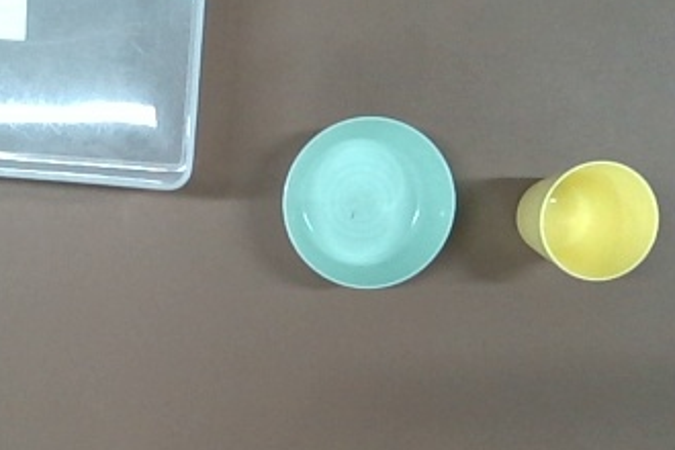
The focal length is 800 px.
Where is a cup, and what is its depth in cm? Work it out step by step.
Position in the image: (596, 219)
Opposite edges: (568, 169), (613, 279)
Apparent span = √((613 - 568)² + (279 - 169)²) = 119 px
True span ≈ 8.5 cm
Distance = focal length × true span / apparent span = 800 × 8.5 / 119 = 57.1 cm
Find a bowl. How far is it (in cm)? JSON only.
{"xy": [371, 203], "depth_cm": 59.3}
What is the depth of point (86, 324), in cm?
61.3
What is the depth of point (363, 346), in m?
0.608
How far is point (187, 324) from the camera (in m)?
0.611
